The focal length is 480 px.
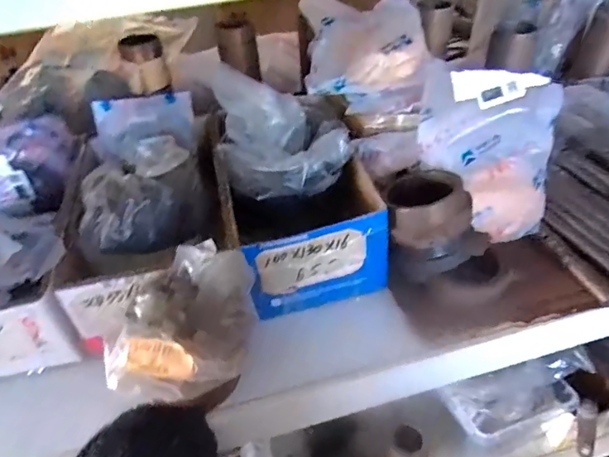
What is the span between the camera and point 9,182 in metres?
0.52

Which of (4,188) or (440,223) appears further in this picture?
(4,188)

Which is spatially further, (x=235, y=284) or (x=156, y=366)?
(x=235, y=284)

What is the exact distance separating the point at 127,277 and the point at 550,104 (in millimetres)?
411

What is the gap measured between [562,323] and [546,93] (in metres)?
0.21

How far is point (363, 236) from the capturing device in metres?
0.42

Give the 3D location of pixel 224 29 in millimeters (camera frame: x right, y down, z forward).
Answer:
(-97, -242, 588)

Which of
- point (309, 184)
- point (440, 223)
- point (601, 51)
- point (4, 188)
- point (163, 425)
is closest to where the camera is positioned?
point (163, 425)

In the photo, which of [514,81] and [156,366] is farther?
[514,81]

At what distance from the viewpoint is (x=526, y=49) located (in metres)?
0.65

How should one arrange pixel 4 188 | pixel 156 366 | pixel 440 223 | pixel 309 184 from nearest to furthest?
pixel 156 366, pixel 440 223, pixel 309 184, pixel 4 188

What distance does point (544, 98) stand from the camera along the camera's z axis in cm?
44.8

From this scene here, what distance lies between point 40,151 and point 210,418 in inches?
13.20

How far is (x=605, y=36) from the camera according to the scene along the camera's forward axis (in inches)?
27.15

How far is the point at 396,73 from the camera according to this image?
49.6 cm

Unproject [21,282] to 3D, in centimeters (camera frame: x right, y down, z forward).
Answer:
(-23.2, 4.4, 39.6)

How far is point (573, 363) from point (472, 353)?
23.2 cm

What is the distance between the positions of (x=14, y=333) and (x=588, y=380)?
0.75 metres

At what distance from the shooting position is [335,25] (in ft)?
1.64

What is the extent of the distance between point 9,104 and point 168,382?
1.631 feet

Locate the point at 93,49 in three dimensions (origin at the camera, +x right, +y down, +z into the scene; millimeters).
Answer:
(-308, -261, 705)

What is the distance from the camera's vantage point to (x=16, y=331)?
0.40m

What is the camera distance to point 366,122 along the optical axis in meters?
0.51
